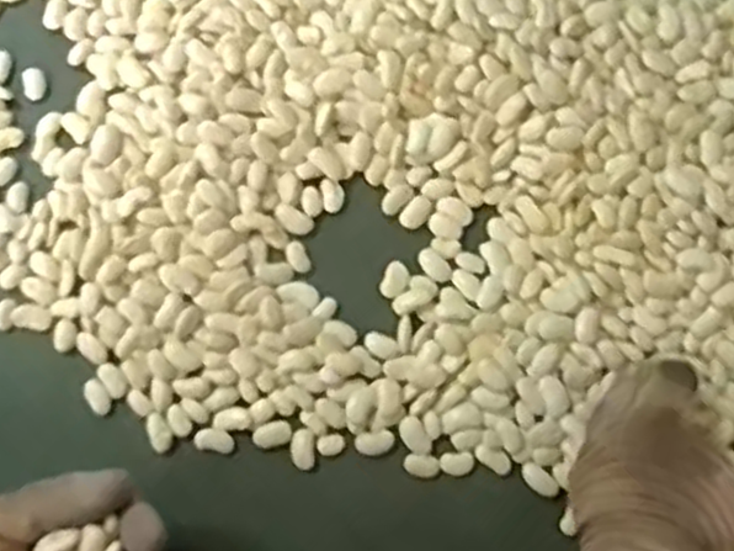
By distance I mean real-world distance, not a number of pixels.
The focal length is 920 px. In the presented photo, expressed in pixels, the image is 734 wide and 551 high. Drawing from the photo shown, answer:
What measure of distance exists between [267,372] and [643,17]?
30.0 cm

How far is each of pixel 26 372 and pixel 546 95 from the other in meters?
0.33

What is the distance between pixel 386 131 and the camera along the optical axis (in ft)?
1.79

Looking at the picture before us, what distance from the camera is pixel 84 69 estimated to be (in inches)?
21.75

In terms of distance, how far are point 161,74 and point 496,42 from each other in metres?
0.20

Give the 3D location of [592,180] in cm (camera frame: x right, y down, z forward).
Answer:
(12.7, -5.3, 53.2)

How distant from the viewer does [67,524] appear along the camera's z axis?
40.9cm

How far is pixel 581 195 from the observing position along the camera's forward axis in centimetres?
53.2

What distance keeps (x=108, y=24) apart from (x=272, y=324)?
0.21 meters

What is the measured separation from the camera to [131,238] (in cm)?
52.1

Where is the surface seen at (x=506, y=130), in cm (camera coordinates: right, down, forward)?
(7.9, -8.3, 53.9)

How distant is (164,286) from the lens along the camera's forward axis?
51.9 cm

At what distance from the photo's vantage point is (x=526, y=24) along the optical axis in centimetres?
54.0

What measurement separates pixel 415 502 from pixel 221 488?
109mm

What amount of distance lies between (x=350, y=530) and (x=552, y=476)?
11.6 centimetres

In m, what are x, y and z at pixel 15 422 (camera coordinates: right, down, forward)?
(-0.198, 0.083, 0.505)

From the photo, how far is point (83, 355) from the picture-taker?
1.681 feet

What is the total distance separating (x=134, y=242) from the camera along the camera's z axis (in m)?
0.52
